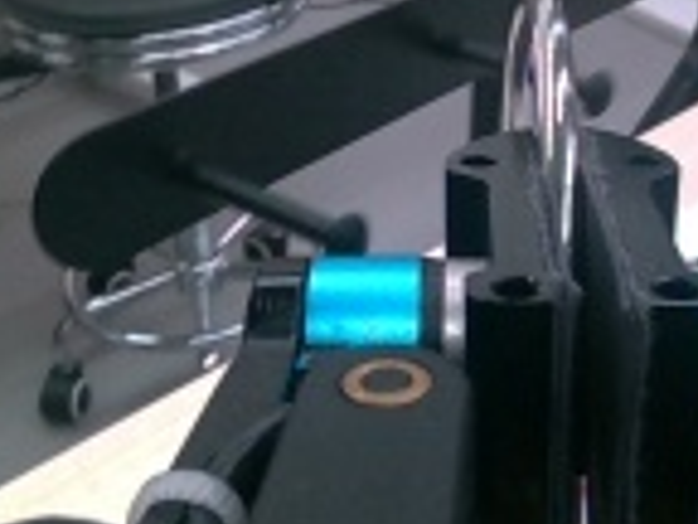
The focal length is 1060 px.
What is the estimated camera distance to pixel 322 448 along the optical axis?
6.9 cm

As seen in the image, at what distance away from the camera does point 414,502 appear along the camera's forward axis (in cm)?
6.3

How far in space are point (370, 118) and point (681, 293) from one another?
0.135 metres

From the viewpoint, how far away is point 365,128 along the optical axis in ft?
0.689

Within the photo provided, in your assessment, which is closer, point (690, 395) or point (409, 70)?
point (690, 395)

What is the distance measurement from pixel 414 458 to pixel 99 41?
3.171 ft

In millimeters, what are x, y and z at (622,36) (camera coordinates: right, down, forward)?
(561, -461, 2086)

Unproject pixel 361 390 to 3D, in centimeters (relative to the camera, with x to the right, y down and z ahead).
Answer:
(0.1, 0.9, 7.5)

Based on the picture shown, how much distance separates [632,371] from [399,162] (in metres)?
1.660

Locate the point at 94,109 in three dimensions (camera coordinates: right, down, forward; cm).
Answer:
(-44.7, -27.5, 192.6)

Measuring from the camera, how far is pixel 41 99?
1.972 metres

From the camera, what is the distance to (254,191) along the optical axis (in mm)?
168

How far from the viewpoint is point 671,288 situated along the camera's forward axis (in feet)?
0.265

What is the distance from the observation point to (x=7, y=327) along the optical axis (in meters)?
1.453

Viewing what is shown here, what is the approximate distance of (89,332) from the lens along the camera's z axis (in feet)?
4.634

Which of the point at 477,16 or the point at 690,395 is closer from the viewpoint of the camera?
the point at 690,395

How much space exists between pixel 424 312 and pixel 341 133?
0.121m

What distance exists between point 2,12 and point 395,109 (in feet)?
2.953

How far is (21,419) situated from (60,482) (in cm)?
96.4

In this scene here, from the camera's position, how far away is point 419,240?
154.0 cm
